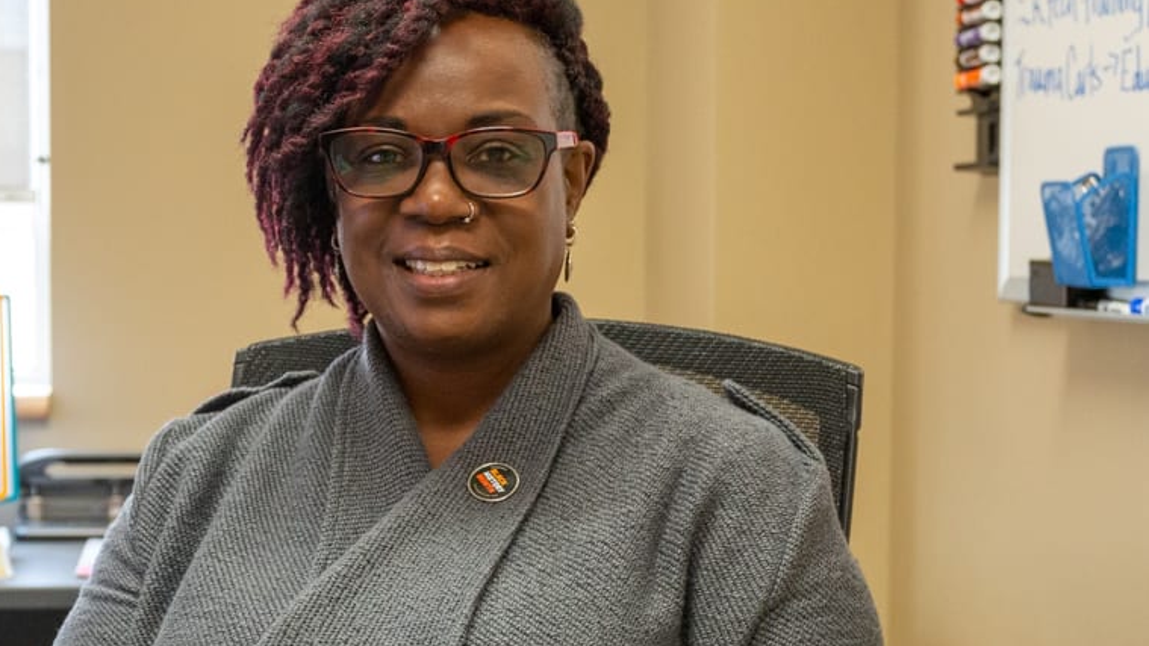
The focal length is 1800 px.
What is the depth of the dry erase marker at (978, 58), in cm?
192.8
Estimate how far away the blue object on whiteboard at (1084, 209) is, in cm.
163.7
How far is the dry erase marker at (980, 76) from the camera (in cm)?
194.0
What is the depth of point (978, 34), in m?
1.922
